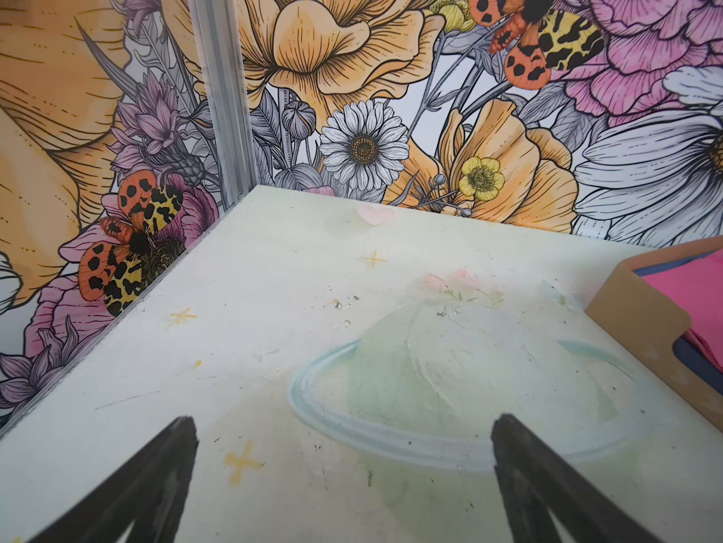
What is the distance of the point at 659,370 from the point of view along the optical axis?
0.26m

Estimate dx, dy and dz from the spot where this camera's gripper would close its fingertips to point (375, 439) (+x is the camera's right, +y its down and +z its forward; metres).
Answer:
(0.015, 0.056, 0.111)

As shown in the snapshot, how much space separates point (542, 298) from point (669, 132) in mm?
242

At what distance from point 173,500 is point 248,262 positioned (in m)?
0.26

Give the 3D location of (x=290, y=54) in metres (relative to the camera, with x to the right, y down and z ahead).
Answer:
(-0.093, -0.262, 0.382)

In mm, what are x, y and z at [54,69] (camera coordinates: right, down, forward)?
(-236, -145, 216)

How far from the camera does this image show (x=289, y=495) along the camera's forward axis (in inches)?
7.04

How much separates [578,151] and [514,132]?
0.08m

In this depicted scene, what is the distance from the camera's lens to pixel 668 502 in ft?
0.65

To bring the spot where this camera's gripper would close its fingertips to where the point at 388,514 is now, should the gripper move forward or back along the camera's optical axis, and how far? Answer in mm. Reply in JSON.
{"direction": "forward", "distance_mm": 82}

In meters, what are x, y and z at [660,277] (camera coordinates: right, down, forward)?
(0.264, 0.005, 0.286)

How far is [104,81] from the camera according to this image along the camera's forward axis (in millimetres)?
254

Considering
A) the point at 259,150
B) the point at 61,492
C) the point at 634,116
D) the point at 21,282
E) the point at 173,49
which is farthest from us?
the point at 259,150

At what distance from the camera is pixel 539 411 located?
231mm

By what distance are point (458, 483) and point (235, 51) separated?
1.583ft

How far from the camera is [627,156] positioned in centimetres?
38.1

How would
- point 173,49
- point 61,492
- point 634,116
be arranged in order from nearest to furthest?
point 61,492
point 173,49
point 634,116

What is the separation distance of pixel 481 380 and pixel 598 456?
0.08m

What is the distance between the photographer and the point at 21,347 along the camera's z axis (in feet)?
0.76

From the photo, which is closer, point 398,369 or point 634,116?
point 398,369

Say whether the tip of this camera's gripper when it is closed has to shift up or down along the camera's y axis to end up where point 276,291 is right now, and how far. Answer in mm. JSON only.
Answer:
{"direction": "up", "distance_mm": 30}

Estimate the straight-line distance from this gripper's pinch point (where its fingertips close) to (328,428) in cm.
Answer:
12.4

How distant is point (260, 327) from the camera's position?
0.863ft

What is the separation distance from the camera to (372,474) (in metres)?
0.19

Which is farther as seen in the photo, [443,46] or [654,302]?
[443,46]

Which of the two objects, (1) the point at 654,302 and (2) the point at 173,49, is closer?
(1) the point at 654,302

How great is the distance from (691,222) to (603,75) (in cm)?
22.4
